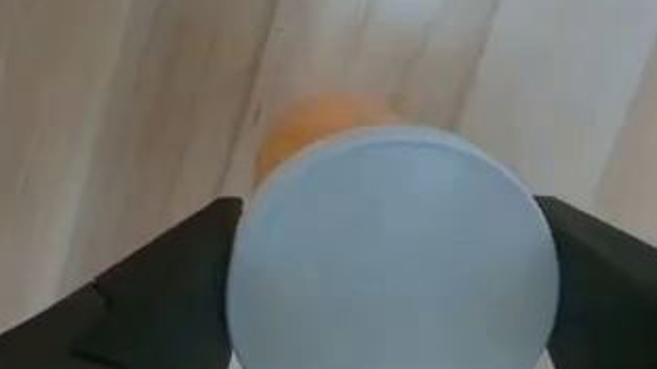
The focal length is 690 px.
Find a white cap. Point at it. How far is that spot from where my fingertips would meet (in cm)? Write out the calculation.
Where the fingertips would meet: at (384, 222), depth ≈ 10.9 cm
White cap: at (390, 302), depth ≈ 9.2 cm
Ahead = object depth - fingertip depth = 9.2 - 10.9 = -1.7 cm
Right of the fingertips ≈ -0.1 cm
Down from the fingertips ≈ 0.8 cm
Total distance = sqrt(ahead^2 + right^2 + down^2) = sqrt((-1.7)^2 + (-0.1)^2 + 0.8^2) = 1.9 cm
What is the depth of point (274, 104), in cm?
17.3
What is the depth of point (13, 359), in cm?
5.8
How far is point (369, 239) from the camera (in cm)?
9.0
